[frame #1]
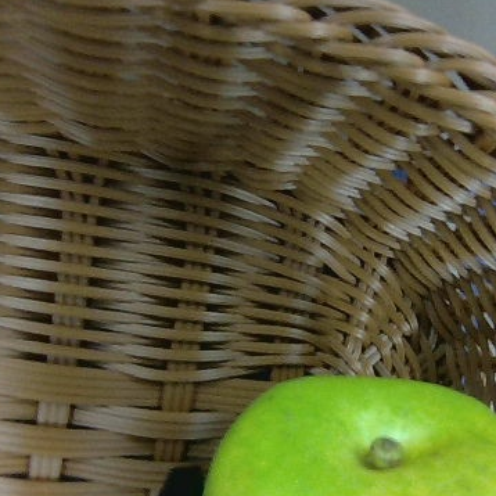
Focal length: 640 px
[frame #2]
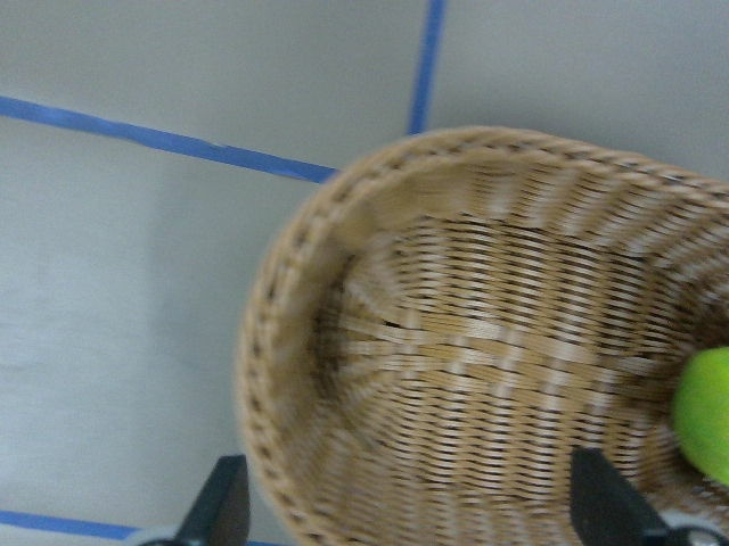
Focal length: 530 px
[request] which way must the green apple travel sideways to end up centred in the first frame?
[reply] left
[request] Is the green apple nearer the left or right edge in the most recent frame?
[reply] right
